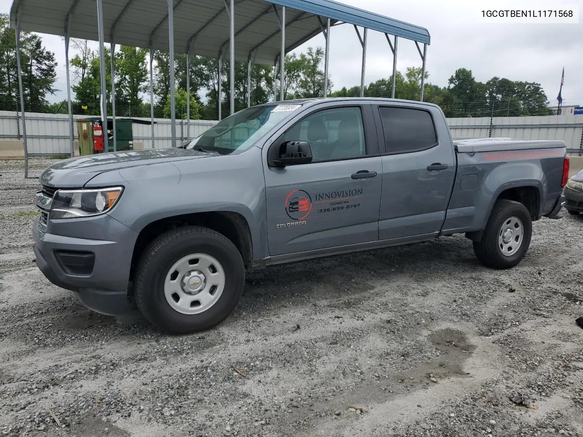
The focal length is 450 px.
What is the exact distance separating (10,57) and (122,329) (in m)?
53.0

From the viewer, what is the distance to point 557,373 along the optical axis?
10.4ft

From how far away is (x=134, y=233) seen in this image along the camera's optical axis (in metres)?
3.32

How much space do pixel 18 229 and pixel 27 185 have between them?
5.54 meters

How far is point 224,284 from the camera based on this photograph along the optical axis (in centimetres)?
370

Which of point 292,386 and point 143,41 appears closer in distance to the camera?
point 292,386

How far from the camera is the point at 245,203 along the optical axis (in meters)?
3.73

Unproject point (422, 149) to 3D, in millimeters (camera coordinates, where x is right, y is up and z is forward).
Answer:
(1404, 737, 4848)

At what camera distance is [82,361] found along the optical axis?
323cm

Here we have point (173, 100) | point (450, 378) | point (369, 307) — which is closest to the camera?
point (450, 378)

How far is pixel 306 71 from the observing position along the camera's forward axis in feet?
193

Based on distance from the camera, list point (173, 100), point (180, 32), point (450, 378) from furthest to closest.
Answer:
point (180, 32), point (173, 100), point (450, 378)

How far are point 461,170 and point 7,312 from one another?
4.72m

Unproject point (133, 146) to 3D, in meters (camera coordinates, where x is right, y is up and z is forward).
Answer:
(-7.44, 3.39, 21.33)

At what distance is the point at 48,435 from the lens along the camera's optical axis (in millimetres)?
2447

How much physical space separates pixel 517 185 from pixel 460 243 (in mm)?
1746

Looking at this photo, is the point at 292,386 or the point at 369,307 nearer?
the point at 292,386

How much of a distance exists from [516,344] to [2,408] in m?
3.62

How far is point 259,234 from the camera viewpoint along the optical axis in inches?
152

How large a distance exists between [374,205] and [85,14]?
12.1 metres

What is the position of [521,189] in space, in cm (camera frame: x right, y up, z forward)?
(289, 37, 570)

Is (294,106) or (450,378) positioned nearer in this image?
(450,378)

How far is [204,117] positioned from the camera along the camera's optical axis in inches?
1887
